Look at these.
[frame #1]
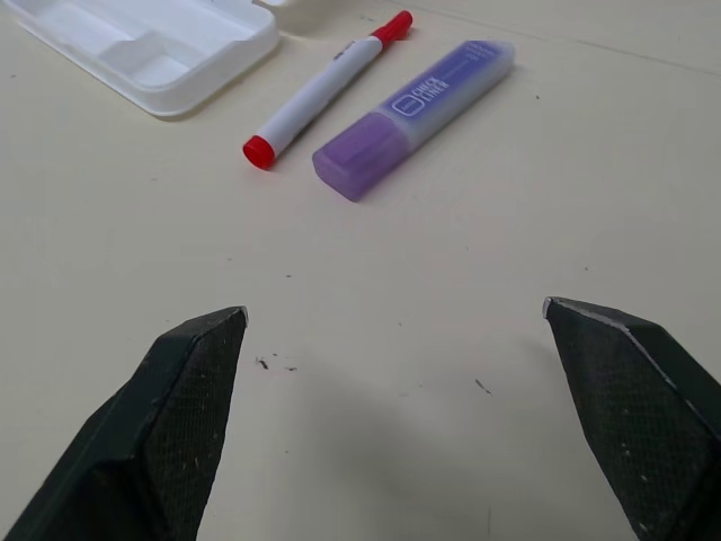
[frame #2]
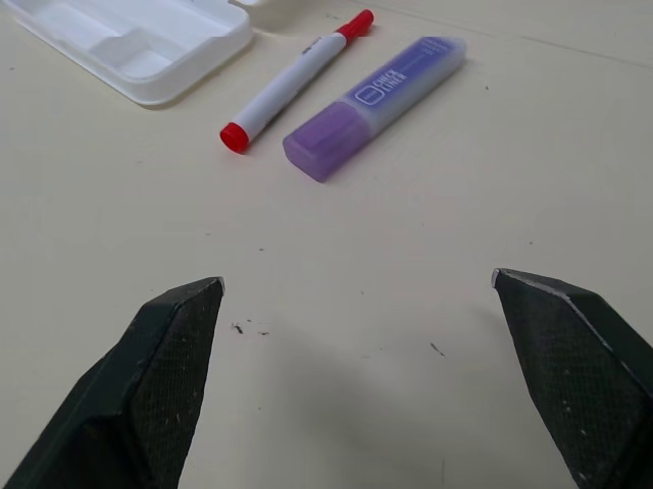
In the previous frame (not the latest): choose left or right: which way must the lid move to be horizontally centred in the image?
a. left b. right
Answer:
b. right
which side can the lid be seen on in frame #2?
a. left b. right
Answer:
a. left
